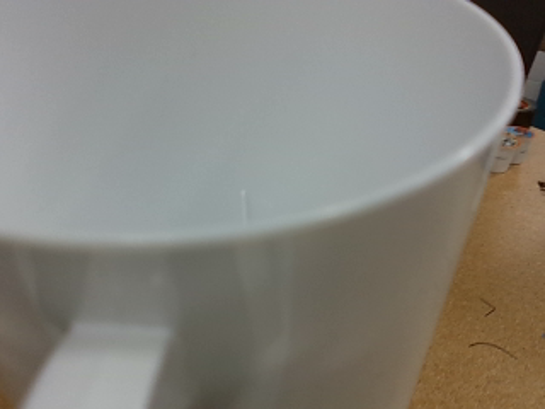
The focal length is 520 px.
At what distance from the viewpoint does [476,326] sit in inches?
17.94

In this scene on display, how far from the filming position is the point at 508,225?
595mm

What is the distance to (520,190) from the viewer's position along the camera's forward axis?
666 mm

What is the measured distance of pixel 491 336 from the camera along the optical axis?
1.462 feet

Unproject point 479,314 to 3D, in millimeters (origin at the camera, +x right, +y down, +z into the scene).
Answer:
(177, 98, 469)

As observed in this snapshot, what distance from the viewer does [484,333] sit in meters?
0.449

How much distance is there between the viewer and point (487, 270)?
52.4 centimetres

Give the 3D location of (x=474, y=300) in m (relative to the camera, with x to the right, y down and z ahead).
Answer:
(0.179, 0.089, 0.485)

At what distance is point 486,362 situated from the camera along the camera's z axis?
0.421m

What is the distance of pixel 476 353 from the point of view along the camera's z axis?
16.92 inches

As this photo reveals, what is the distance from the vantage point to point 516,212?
62.0cm
